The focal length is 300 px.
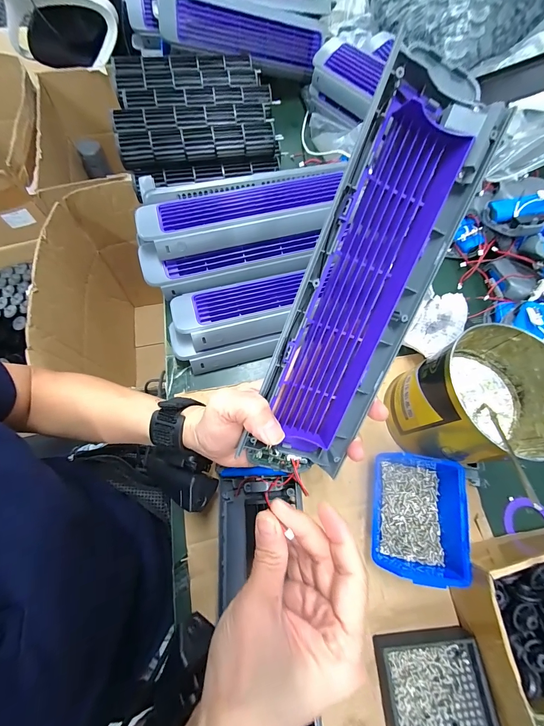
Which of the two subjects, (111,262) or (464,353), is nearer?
(464,353)

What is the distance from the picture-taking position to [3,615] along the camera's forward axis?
0.15m

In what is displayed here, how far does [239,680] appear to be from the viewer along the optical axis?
15.0 cm

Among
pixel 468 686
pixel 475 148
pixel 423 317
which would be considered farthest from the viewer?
pixel 423 317

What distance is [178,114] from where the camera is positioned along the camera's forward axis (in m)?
0.44

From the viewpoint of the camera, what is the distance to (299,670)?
0.491 ft

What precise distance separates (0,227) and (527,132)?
3.995ft

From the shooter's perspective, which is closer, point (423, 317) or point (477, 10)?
point (423, 317)

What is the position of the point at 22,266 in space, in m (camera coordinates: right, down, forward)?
(-0.779, -0.302, 0.907)

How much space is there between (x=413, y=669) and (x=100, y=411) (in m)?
0.37

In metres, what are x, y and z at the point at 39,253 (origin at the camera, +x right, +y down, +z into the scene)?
(-0.517, -0.243, 0.647)

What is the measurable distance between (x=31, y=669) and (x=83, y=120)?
4.239 feet

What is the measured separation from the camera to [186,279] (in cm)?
36.9

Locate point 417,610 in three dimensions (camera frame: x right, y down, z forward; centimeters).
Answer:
(14.6, 25.0, 30.4)

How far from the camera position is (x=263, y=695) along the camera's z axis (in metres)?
0.15

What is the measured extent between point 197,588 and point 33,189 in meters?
0.90

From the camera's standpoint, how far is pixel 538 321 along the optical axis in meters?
0.36

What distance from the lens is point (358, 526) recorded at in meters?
0.33

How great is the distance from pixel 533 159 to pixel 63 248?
0.96 meters

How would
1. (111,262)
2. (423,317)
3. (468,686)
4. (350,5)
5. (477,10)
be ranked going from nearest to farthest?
(468,686) → (423,317) → (477,10) → (350,5) → (111,262)

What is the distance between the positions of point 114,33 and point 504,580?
4.589ft

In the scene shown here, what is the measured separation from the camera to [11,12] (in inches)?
30.82

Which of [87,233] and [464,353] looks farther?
[87,233]
